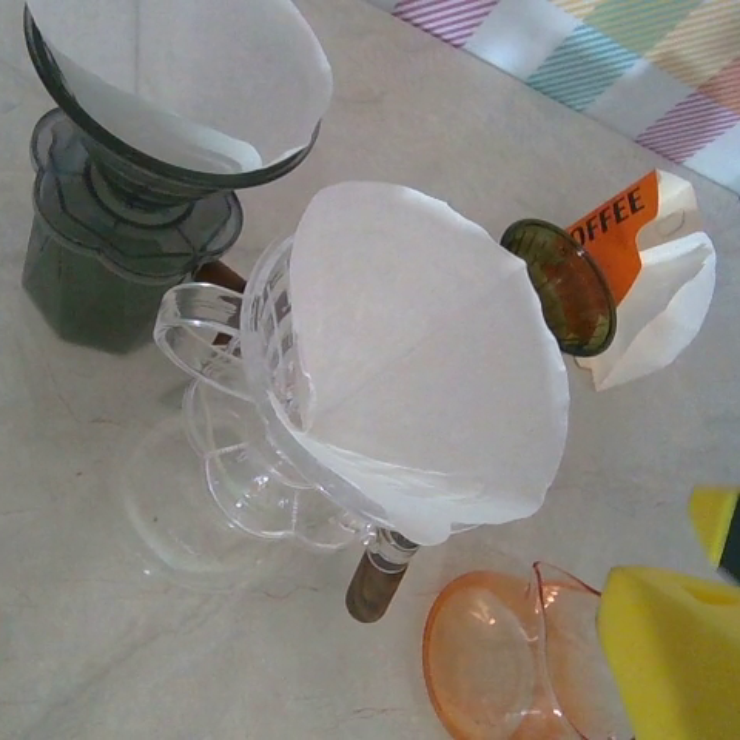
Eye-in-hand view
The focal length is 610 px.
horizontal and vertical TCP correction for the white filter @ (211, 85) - left by 0.03 m; up by 0.07 m
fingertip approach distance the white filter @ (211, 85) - 0.19 m
